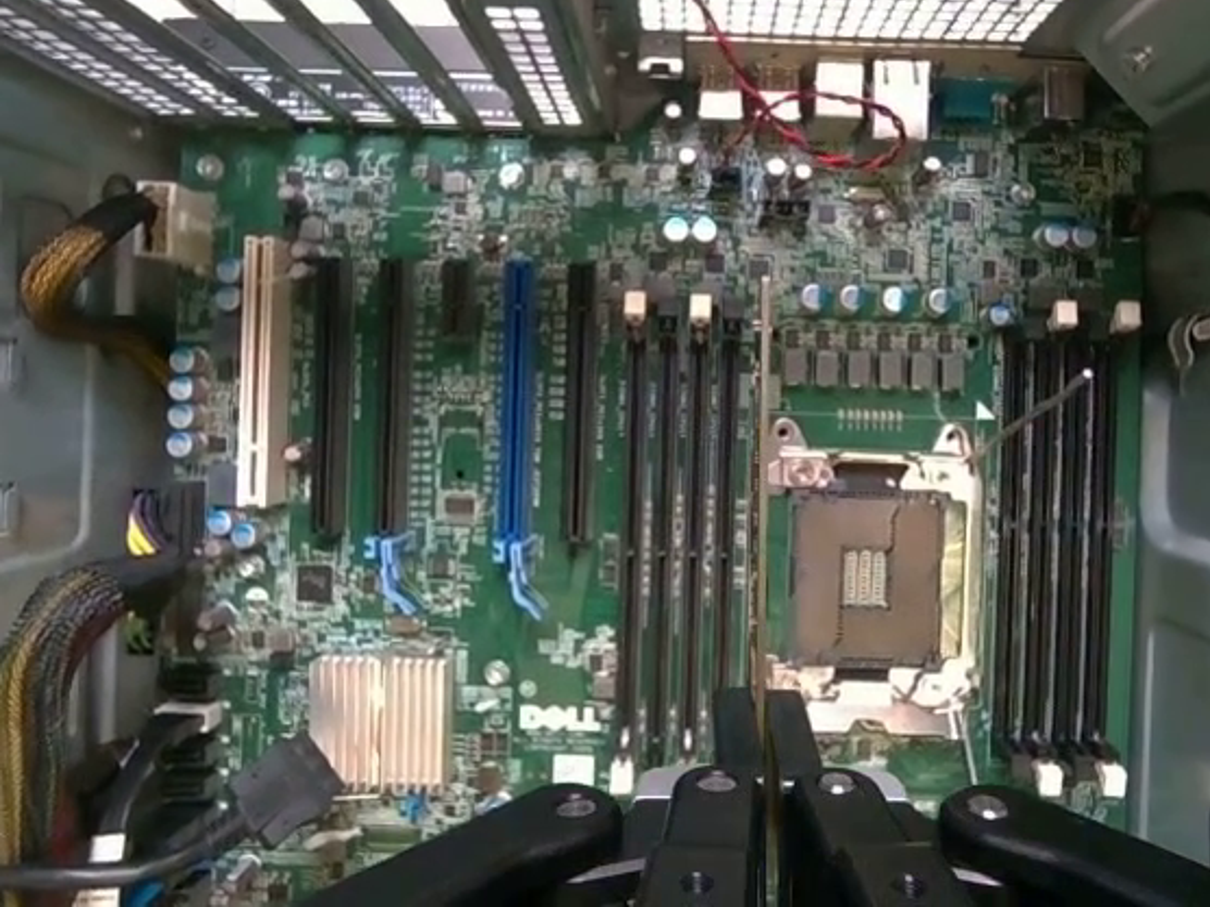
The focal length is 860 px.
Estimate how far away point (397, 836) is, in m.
0.29
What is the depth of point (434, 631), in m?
0.29
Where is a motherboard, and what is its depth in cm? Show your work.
Location: (582, 438)
Endpoints: (209, 520), (1137, 486)
Apparent size = √((1137 − 209)² + (520 − 486)²) = 929 px
True size ≈ 30.9 cm
Distance from the camera = focal length × true size / apparent size = 860 × 30.9 / 929 = 28.6 cm
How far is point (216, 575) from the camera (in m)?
0.28
